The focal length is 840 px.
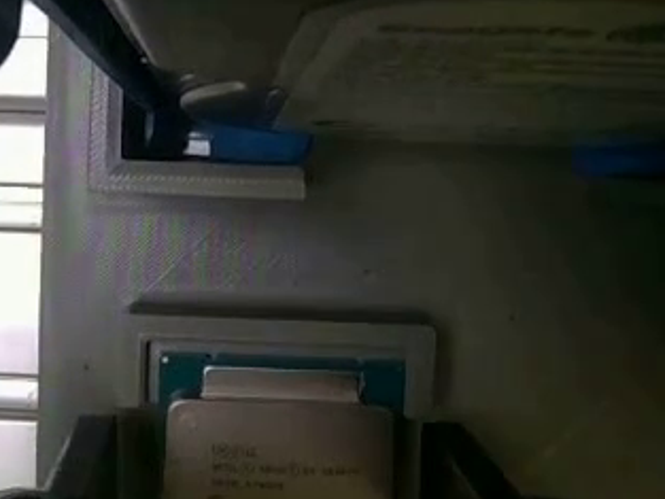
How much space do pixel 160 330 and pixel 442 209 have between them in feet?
0.193

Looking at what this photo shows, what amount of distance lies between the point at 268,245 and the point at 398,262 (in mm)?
25

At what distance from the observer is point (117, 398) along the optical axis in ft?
0.525

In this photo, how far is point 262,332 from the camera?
0.514 ft

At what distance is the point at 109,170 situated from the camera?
0.120 metres

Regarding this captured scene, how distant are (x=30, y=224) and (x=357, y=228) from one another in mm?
66

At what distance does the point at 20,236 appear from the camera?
0.541 ft

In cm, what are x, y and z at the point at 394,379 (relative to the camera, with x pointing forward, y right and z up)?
(16.0, 1.1, -2.4)

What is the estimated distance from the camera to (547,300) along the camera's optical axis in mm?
171

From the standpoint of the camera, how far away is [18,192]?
0.538 feet

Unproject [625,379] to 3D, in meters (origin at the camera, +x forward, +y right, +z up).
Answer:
(0.175, 0.056, -0.025)

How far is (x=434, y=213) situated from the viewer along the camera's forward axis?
0.545 ft

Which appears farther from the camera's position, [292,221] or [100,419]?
[292,221]

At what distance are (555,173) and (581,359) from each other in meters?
0.037

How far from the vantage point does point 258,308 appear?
163mm

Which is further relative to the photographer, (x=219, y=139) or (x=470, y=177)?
(x=470, y=177)

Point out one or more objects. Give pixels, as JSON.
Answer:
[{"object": "silver hard drive", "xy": [581, 58]}]
